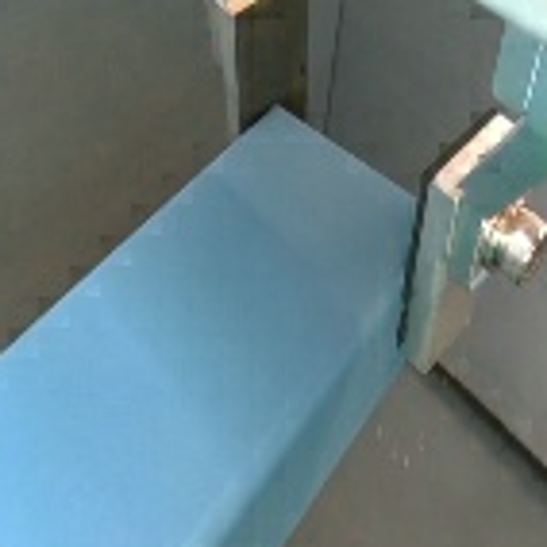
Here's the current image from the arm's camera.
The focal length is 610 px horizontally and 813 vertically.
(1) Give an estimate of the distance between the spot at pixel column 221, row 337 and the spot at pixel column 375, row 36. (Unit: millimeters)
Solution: 339 millimeters
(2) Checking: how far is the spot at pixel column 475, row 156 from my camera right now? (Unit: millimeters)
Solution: I'd say 118 millimeters.
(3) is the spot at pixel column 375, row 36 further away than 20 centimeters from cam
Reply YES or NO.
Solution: YES.
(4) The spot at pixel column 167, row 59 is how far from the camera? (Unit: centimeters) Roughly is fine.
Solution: Depth: 37 centimeters.
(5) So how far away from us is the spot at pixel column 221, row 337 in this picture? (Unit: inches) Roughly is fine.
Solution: Maybe 5 inches.
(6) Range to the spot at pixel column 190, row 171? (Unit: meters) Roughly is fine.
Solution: 0.37 meters, roughly.
